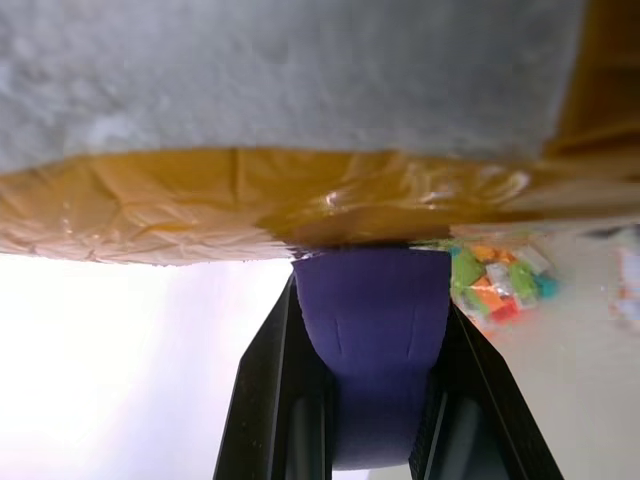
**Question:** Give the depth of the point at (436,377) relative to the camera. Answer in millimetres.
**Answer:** Approximately 64 millimetres.

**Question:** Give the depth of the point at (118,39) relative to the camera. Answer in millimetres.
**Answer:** Approximately 42 millimetres.

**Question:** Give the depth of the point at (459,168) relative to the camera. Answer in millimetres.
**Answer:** Approximately 52 millimetres.

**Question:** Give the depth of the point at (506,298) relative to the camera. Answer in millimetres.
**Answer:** Approximately 398 millimetres.

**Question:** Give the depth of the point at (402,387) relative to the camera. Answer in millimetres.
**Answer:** Approximately 66 millimetres.

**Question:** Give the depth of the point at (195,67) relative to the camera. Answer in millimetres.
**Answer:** Approximately 43 millimetres.

